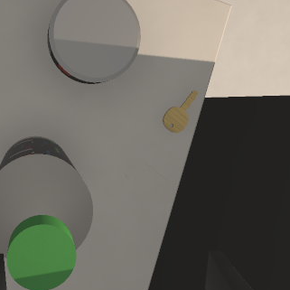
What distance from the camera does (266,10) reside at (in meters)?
1.454

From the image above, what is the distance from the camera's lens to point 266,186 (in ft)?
2.656

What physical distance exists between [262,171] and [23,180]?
2.384 ft

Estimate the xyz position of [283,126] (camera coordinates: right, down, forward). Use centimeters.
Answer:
(29.1, -4.2, 81.2)

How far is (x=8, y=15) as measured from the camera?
0.310 metres

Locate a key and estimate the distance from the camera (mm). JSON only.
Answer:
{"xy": [178, 114], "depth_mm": 374}

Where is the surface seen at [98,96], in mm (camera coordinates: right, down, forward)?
(-47, -49, 348)

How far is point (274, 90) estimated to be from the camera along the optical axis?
59.36 inches

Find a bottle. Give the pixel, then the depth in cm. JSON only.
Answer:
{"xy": [31, 195], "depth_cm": 17.4}

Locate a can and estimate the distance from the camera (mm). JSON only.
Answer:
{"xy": [93, 35], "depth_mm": 304}

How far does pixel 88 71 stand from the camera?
30.7cm

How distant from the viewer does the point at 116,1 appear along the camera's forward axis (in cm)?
30.7

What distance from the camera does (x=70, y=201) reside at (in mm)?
185

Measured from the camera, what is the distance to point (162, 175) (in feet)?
1.247
